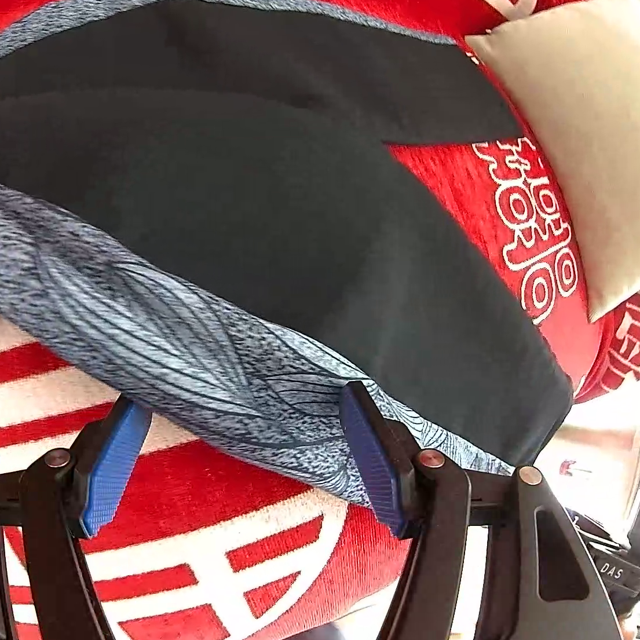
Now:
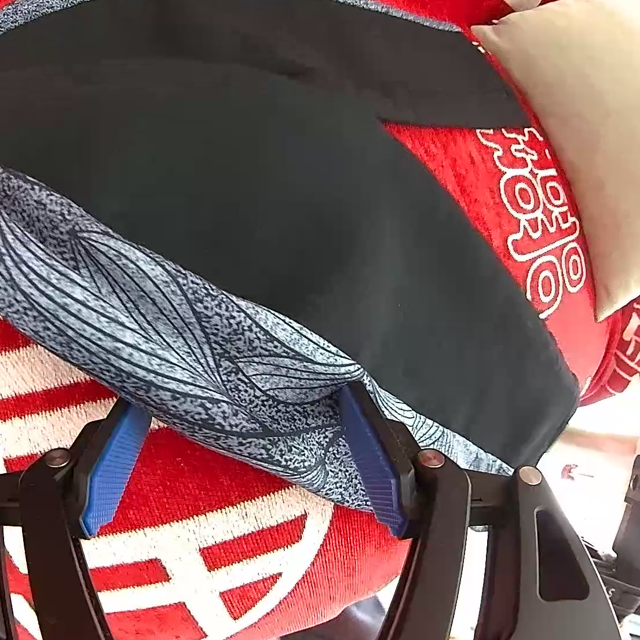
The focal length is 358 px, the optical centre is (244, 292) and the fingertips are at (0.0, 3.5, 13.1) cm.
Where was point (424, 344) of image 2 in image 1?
[427, 354]
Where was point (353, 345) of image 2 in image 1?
[364, 359]
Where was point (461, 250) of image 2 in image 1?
[459, 266]
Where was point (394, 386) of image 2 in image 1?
[403, 395]
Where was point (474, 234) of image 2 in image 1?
[471, 249]
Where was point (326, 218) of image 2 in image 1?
[337, 242]
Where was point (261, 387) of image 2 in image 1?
[288, 401]
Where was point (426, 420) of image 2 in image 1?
[432, 425]
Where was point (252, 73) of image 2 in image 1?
[263, 99]
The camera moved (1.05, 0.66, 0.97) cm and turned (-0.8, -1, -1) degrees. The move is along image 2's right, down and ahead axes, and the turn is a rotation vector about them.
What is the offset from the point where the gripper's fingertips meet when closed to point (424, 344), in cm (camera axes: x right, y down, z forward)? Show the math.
Same point in image 1: (427, 354)
Lens distortion: too large to triangulate
Depth by eye ≈ 15.0 cm
Right of the camera ≈ 8.4 cm
Down from the camera ≈ 2.4 cm
Offset = (right, down, depth) − fingertips = (8.4, 2.4, 15.0) − (0.0, 3.5, 13.1) = (8.4, -1.1, 1.9) cm
Between the fingers? no
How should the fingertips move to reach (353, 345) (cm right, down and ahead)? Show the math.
Same point in image 1: (364, 359)
Lens distortion: too large to triangulate
Depth by eye ≈ 13.6 cm
Right of the camera ≈ 4.3 cm
Down from the camera ≈ 2.1 cm
Offset = (right, down, depth) − fingertips = (4.3, 2.1, 13.6) − (0.0, 3.5, 13.1) = (4.3, -1.4, 0.5) cm
Between the fingers? maybe
